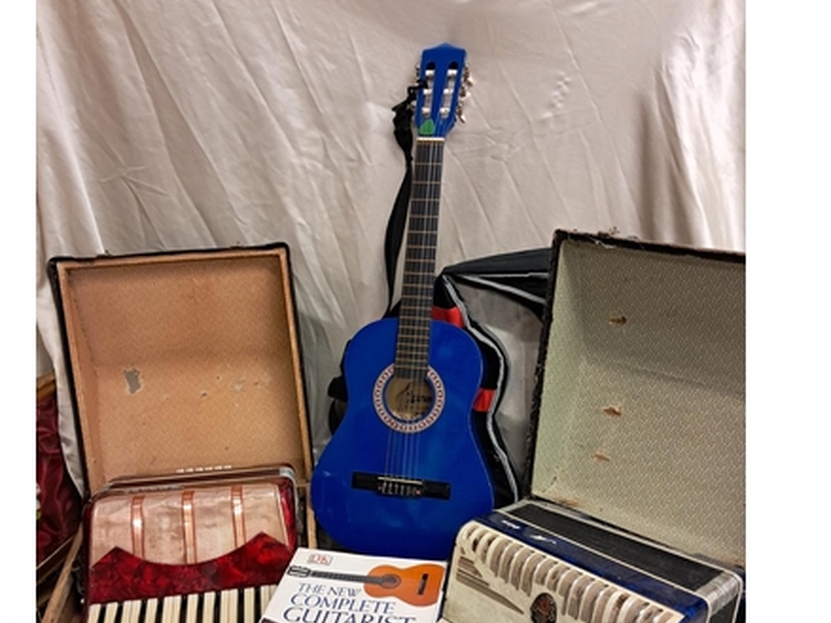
What distance is the blue acoustic guitar near (409,381) from the camera at? (in m)
=> 1.77
The guitar bridge near (400,485) and point (735,328): which of them is farther from the lens?
=> guitar bridge near (400,485)
What is the distance between the camera and the brown accordion case near (629,487)? (in m)
=> 1.64
How far is the guitar string near (419,302) from me, looking through this camera? (in m)
=> 1.73
How far off is point (695,133) from whoever took this picture? (in m)
=> 1.64
For the log: distance between the blue acoustic guitar near (409,381) and the guitar bridge near (400,485)? (in m)
=> 0.16
How far does point (288,165) lie from the point of view of this shot? (in m)
=> 1.84
